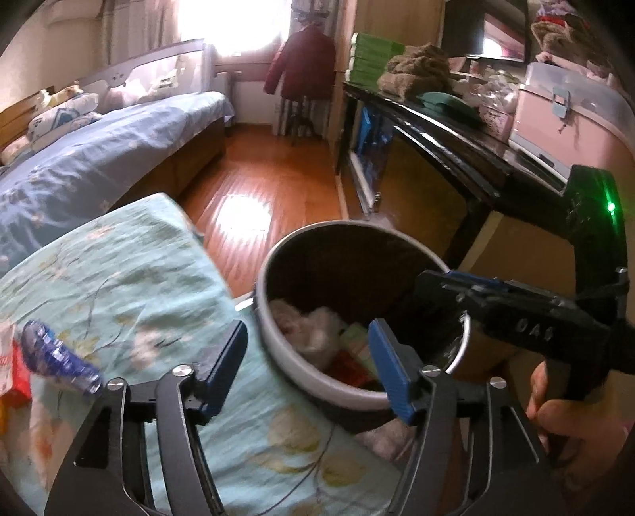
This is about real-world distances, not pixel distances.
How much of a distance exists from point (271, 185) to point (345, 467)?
1.426m

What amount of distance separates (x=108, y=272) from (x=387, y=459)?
0.337 meters

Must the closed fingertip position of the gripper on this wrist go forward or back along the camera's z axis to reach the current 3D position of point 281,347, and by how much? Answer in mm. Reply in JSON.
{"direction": "forward", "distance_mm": 29}

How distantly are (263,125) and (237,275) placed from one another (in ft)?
6.599

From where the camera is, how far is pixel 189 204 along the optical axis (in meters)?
1.178

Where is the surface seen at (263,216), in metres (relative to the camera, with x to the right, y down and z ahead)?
(-0.204, -0.216, 1.163)

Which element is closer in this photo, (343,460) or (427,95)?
(343,460)

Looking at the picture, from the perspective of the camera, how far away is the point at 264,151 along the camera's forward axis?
181.3 cm

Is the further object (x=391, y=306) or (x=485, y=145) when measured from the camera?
(x=391, y=306)

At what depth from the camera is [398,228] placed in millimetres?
479

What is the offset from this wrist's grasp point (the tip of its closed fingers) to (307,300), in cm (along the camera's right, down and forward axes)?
(0.2, 1.2, 15.8)

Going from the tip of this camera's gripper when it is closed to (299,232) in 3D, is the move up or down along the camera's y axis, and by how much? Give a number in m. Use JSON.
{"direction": "up", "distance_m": 0.064}

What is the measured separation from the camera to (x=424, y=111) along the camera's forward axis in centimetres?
35.5

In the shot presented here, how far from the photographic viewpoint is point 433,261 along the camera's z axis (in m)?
0.249

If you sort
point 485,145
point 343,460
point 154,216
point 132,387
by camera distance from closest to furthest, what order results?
point 132,387 → point 343,460 → point 485,145 → point 154,216

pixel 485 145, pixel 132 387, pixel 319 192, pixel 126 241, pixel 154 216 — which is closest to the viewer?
pixel 132 387

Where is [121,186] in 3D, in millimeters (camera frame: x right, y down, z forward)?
(-606, -246, 611)

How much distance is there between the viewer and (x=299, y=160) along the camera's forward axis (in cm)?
172.8

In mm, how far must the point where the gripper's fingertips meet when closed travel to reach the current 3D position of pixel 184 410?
83

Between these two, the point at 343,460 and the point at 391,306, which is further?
the point at 391,306

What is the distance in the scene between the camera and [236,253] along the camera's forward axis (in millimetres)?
967

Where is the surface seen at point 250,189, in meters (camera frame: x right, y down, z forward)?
(-0.321, -0.415, 1.348)

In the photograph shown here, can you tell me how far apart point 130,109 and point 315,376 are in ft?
6.277

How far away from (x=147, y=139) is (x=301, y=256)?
0.863 m

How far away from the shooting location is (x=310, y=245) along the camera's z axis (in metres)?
0.268

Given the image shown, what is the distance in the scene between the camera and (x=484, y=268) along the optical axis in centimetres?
26.0

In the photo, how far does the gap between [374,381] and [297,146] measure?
6.773 ft
